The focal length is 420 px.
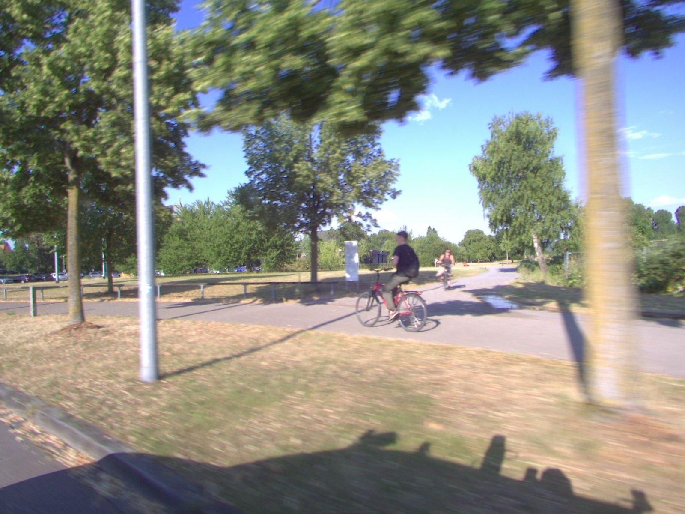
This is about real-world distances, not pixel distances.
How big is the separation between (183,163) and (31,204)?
4343 millimetres

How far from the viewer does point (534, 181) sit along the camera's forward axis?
28.5 meters

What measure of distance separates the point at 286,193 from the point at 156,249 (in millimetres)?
11357

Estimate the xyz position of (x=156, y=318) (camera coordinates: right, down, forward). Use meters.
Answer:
(-2.33, 0.73, 5.28)

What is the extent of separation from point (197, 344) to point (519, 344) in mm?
5581

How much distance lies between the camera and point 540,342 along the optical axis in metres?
6.69

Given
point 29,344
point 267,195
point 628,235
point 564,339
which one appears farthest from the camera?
point 267,195

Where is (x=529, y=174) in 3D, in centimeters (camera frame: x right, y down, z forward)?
(1271, -536, 2860)

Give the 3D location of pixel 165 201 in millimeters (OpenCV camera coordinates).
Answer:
(-3705, -1104, 8846)

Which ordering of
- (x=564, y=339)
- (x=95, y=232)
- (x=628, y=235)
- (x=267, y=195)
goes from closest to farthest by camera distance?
(x=628, y=235) < (x=564, y=339) < (x=267, y=195) < (x=95, y=232)

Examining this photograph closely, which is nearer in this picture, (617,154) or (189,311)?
(617,154)

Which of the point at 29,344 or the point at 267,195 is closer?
the point at 29,344

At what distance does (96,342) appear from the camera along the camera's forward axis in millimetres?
8063

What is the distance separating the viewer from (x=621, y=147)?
3.22 metres

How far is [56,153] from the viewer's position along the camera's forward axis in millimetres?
8404

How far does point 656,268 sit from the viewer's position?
16642 mm

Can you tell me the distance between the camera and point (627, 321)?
3.12m

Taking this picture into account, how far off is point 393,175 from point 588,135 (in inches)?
501

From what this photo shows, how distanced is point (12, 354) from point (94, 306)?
30.4 feet

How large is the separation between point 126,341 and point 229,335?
1900mm

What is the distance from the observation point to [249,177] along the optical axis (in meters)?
16.4

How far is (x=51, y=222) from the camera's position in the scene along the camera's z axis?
420 inches

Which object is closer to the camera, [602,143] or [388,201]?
[602,143]
